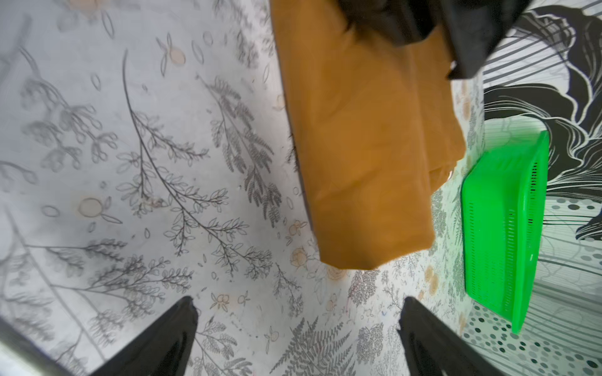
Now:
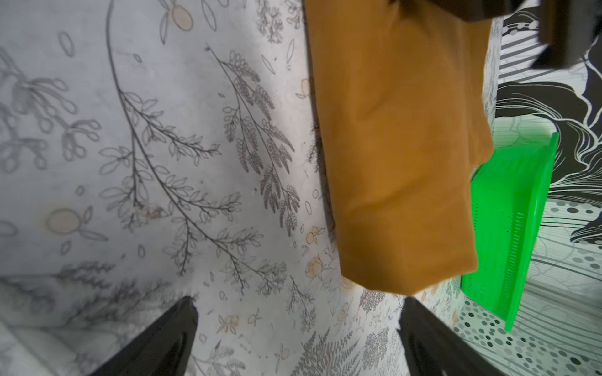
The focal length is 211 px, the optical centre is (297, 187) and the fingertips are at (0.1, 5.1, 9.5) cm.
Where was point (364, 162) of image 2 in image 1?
[327, 158]
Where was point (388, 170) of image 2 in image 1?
[347, 164]
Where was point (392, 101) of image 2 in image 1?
[348, 107]
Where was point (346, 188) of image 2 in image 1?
[314, 181]
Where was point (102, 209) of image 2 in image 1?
[118, 199]
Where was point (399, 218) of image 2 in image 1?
[357, 203]
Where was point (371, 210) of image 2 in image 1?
[334, 198]
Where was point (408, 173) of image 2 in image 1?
[366, 166]
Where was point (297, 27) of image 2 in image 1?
[271, 54]
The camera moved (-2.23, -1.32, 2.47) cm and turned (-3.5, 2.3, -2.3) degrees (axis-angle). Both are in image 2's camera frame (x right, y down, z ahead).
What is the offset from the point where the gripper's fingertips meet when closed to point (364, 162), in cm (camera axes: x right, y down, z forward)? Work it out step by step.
Match in image 1: (327, 158)
Lens distortion: small
Corrected for the turn = (327, 158) rotated by (3.5, -2.3, 2.3) degrees = (320, 146)
Shift in x = 320 - 364 = -44 px
Pixels from centre = 320 - 297 = 23 px
Depth = (focal length * move right - pixels from centre * move ahead) / shift = (211 * (-2.23) - 23 * 2.47) / (-44) = (-470.53 - 56.81) / (-44) = -527.34 / (-44) = 12.0 cm
Right of the camera = (x - centre x) * depth / focal length = (364 - 297) * 12.0 / 211 = 3.8 cm
Down from the camera = (y - centre y) * depth / focal length = (162 - 187) * 12.0 / 211 = -1.4 cm
Offset = (right, down, depth) - fingertips = (3.8, -1.4, 12.0) - (0.1, 5.1, 9.5) = (3.7, -6.5, 2.5) cm
Between the fingers? no
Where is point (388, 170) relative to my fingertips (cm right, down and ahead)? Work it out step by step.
Match in image 1: (347, 164)
Lens distortion: small
Corrected for the turn = (347, 164) rotated by (3.5, -2.3, 2.3) degrees = (340, 153)
Shift in x = 340 - 388 = -48 px
Pixels from centre = 340 - 297 = 43 px
Depth = (focal length * move right - pixels from centre * move ahead) / shift = (211 * (-2.23) - 43 * 2.47) / (-48) = (-470.53 - 106.21) / (-48) = -576.74 / (-48) = 12.0 cm
Right of the camera = (x - centre x) * depth / focal length = (388 - 297) * 12.0 / 211 = 5.2 cm
Down from the camera = (y - centre y) * depth / focal length = (170 - 187) * 12.0 / 211 = -1.0 cm
Offset = (right, down, depth) - fingertips = (5.2, -1.0, 12.0) - (0.1, 5.1, 9.5) = (5.1, -6.1, 2.5) cm
Between the fingers? no
